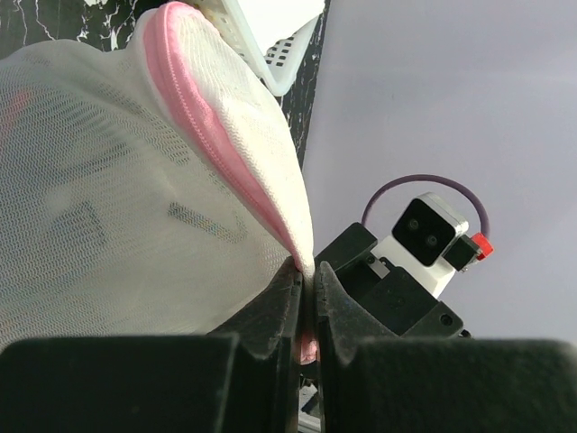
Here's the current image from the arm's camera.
Estimate the real-world distance between the spot at pixel (342, 252) and the spot at pixel (284, 68). Measure in millimeters. Roughly is fine.

268mm

Estimate the real-world distance between the spot at pixel (392, 41) and the spot at pixel (516, 77). Measure in millimeters. Roughly is fine.

257mm

Estimate the real-world distance between the spot at pixel (517, 280) and the spot at pixel (345, 83). Measure in millimeters. Roughly is fine.

531mm

Let me know the depth of the spot at pixel (517, 280). Measure in millimeters. Roughly is fine.

694mm

